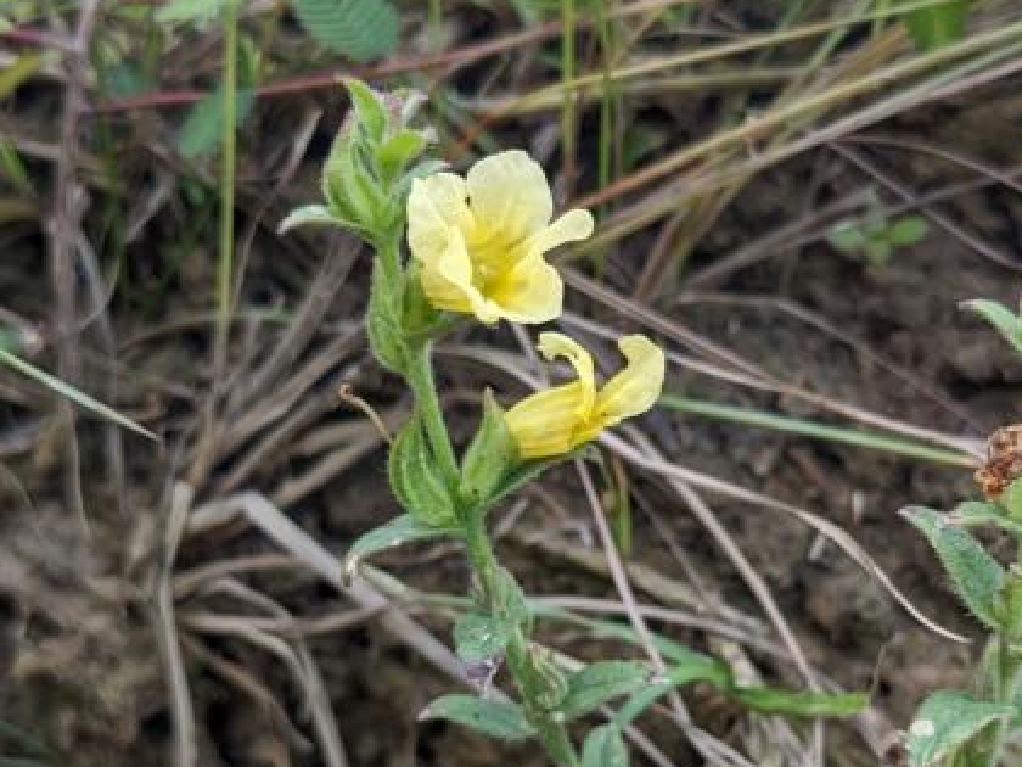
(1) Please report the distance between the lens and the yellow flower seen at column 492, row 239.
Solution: Close to 38.7 centimeters.
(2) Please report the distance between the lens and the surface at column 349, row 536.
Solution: Close to 51.1 centimeters.
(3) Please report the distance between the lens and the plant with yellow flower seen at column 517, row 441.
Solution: Close to 38.6 centimeters.
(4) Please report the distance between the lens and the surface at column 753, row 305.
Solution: Close to 51.6 centimeters.
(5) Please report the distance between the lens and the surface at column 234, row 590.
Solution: Close to 50.5 centimeters.
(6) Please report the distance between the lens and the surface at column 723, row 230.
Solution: Close to 52.2 centimeters.
